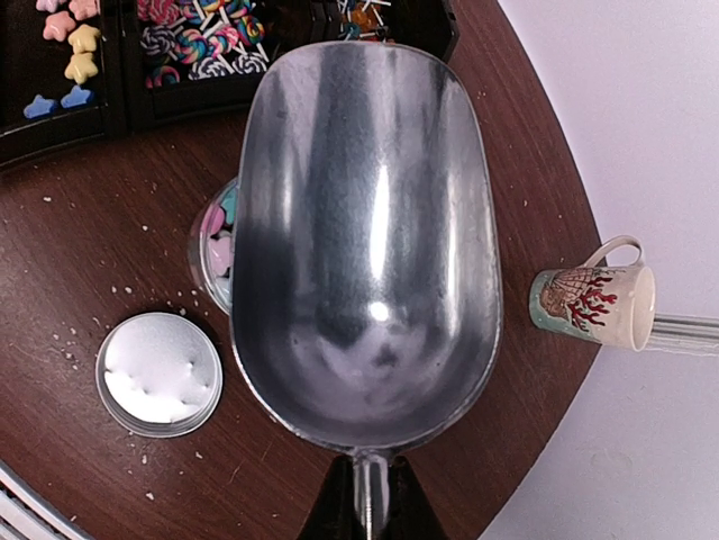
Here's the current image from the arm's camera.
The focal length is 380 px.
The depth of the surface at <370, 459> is seven centimetres.
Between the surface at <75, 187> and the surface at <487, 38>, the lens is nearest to the surface at <75, 187>.
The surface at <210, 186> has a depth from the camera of twenty-four centimetres.
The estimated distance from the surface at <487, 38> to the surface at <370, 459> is forty-eight centimetres.
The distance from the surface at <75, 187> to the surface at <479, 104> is thirty-nine centimetres.
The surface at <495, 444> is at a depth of forty-one centimetres.
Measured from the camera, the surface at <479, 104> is thirty-eight centimetres away.
